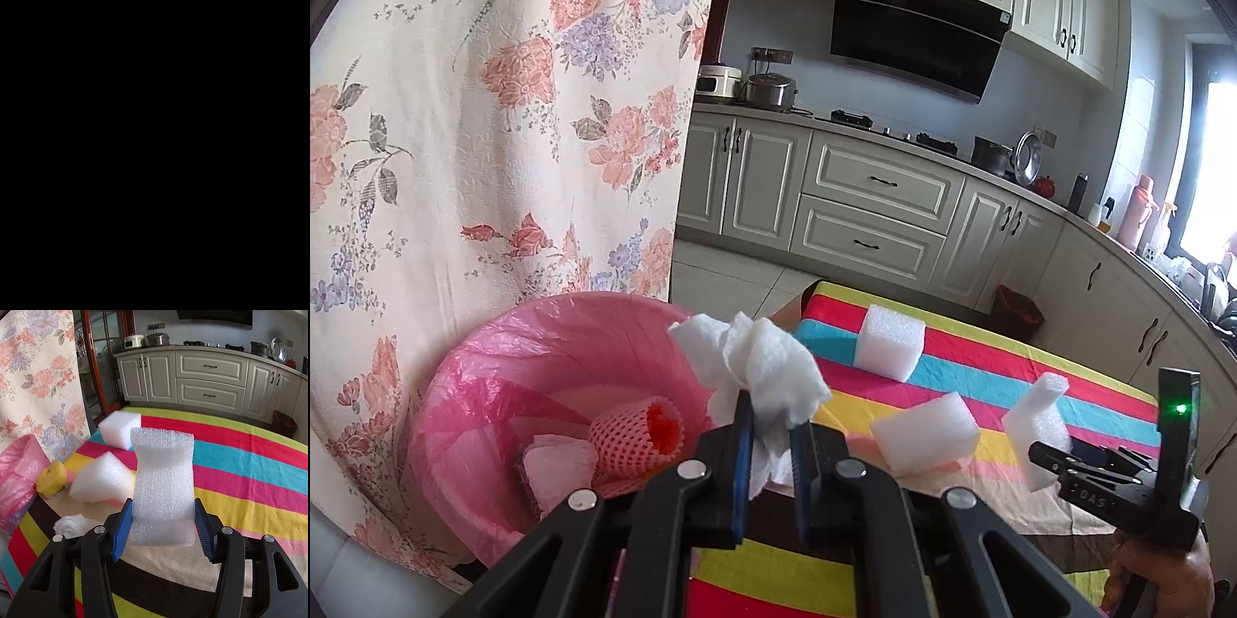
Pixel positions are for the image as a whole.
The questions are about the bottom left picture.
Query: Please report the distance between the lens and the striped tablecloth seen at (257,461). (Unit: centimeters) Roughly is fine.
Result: approximately 21 centimeters
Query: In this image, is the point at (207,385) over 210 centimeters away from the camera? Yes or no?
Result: no
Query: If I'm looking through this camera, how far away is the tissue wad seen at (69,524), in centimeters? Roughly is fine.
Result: approximately 13 centimeters
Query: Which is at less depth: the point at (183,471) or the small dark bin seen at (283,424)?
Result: the point at (183,471)
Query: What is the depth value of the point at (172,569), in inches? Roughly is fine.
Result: approximately 5 inches
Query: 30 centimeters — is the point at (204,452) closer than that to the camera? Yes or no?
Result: yes
